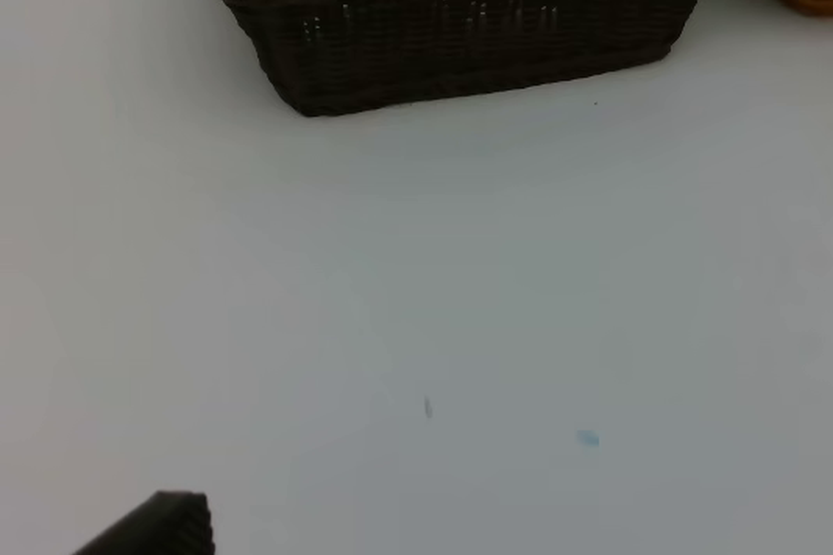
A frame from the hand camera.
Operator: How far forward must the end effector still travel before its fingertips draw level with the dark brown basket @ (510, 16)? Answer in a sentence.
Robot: Looking down the gripper's axis, the fingertips are behind the dark brown basket @ (510, 16) by 41.8 centimetres.
